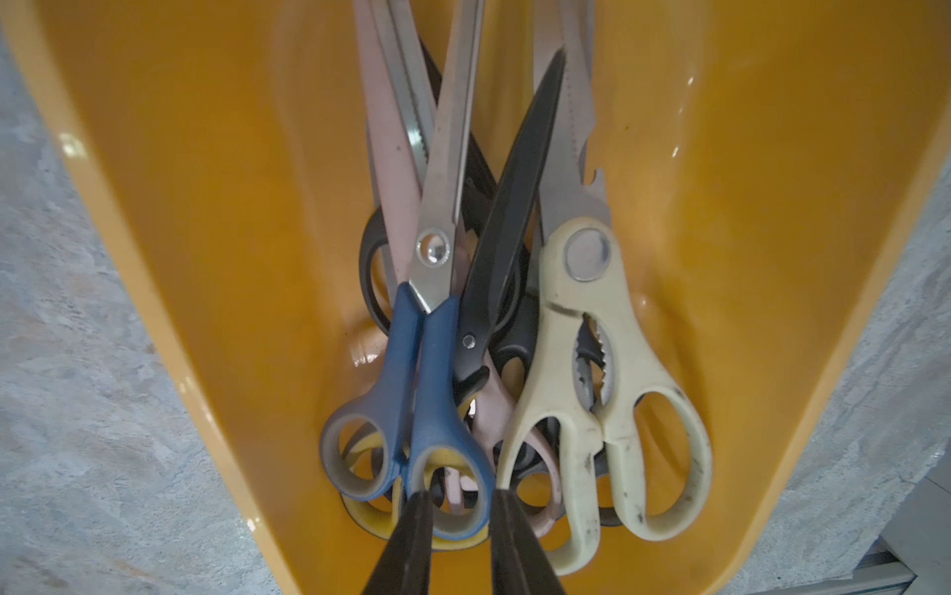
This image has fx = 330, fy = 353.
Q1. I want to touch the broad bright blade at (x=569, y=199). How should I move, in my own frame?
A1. right 33 millimetres, then up 69 millimetres, then forward 49 millimetres

